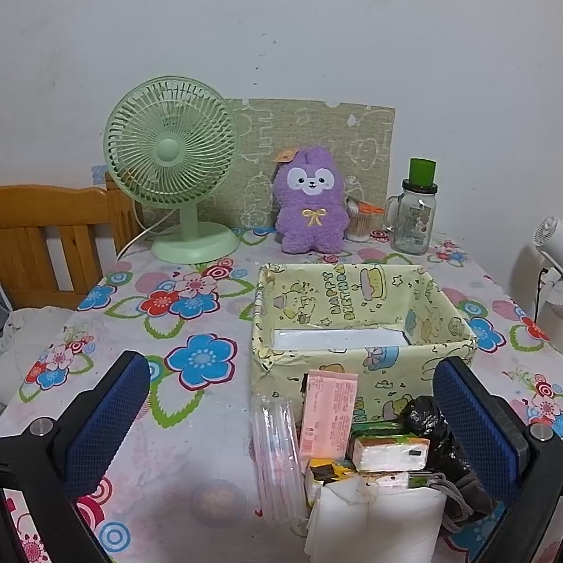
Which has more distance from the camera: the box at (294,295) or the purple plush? The purple plush is farther.
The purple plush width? It measures about 5.0 inches.
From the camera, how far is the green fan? The camera is 18.5 inches from the green fan.
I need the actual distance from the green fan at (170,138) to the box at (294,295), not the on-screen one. I'd say 11.6 inches.
